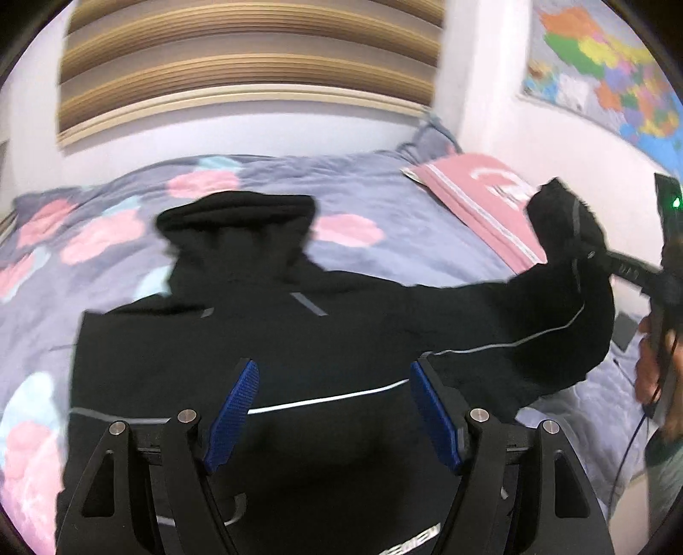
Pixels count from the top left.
Input: Tell me how far into the scene the black hooded jacket near (256, 333) sits, measured from the camera.
Output: About 29.3 cm.
Input: Please determine whether the spot at (312, 270) is closer to the camera than the grey-blue blanket near (384, 192).
Output: Yes.
Input: What's the depth to the spot at (509, 124)?
Output: About 67.4 cm.
Input: Work out how far the spot at (314, 73) is from the camera's viewpoint.
Output: About 61.9 cm.
Input: How far into the scene is the spot at (283, 311), counting from the camera?
Output: About 32.3 cm.
